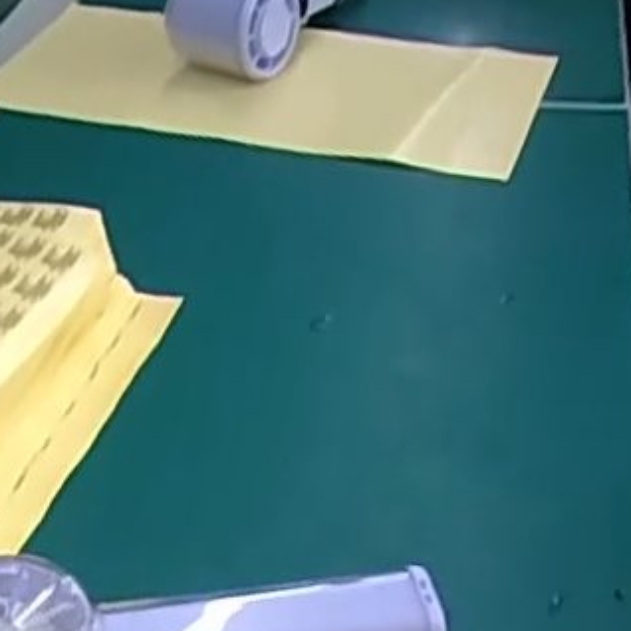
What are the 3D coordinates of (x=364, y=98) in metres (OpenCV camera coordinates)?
(0.029, -0.134, 0.734)

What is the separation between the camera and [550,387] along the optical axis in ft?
1.586

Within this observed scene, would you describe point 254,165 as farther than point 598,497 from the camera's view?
Yes

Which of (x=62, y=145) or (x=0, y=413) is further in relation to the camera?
(x=62, y=145)

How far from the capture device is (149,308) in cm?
51.1

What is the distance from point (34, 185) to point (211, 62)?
0.122 metres

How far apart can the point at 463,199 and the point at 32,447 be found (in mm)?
254

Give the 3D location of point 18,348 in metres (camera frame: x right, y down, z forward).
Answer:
(-0.117, 0.013, 0.452)

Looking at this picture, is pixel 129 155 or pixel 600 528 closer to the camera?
pixel 600 528

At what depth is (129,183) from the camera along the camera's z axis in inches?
24.75

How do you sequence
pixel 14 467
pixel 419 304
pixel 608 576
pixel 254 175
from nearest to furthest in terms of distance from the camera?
1. pixel 608 576
2. pixel 14 467
3. pixel 419 304
4. pixel 254 175

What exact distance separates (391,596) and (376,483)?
9.6 cm

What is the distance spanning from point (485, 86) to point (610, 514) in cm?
32.8

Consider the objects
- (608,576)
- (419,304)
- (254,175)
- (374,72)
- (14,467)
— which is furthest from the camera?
(374,72)

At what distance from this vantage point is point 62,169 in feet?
2.114

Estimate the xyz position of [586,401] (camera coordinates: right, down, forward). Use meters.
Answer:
(0.108, 0.035, 0.472)

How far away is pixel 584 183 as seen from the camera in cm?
58.3

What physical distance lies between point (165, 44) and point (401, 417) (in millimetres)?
323

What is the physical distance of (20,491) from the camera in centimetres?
42.6

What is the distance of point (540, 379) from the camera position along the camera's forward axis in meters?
0.488

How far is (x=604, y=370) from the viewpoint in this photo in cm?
49.1

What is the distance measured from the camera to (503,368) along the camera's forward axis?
1.617 feet

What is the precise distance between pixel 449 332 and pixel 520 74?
23.2 cm
